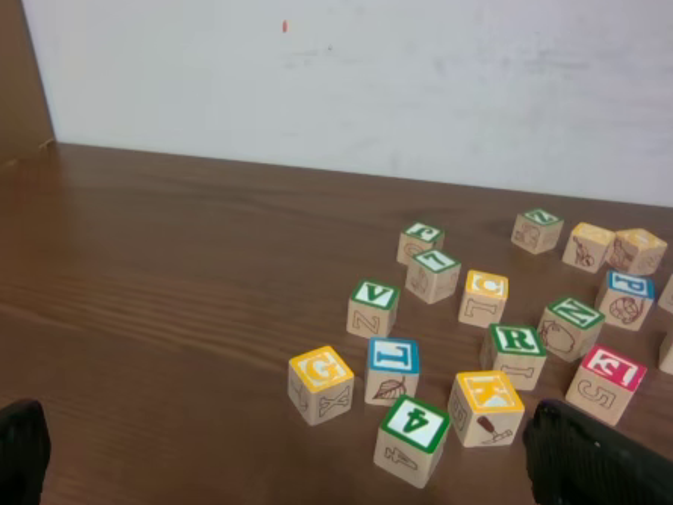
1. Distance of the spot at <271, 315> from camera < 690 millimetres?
Yes.
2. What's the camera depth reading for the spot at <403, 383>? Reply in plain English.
299 millimetres or so.
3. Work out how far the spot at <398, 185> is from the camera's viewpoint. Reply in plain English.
Roughly 600 millimetres from the viewpoint.
